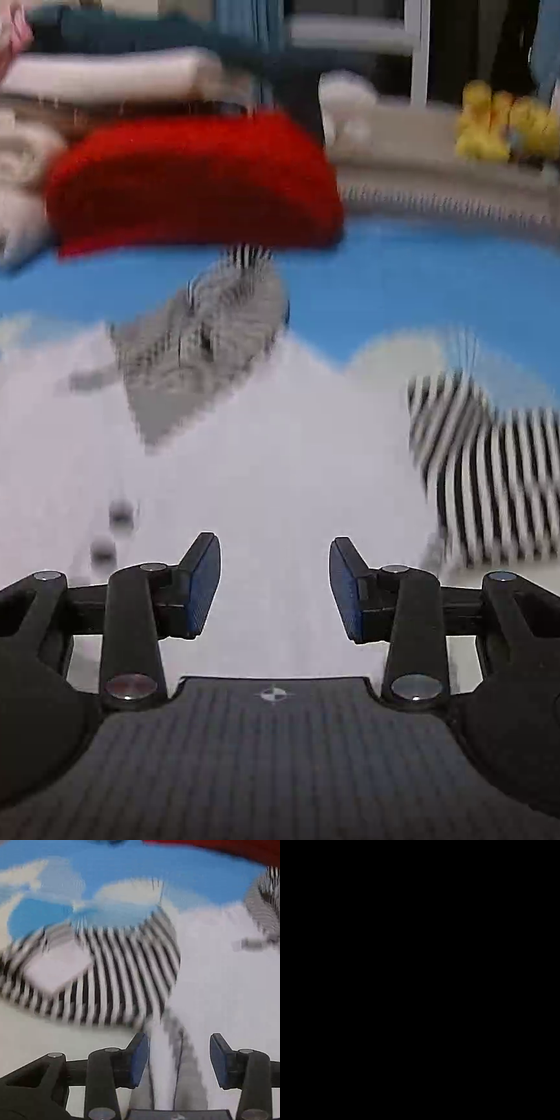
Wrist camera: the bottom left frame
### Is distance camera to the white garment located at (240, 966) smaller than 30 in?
Yes.

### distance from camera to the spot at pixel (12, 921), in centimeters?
43.9 cm.

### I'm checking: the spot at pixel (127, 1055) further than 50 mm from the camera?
Yes.

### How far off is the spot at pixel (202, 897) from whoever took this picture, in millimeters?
546 mm.

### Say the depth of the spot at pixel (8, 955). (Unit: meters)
0.326 m.

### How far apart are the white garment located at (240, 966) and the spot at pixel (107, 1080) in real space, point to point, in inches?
14.4 in.

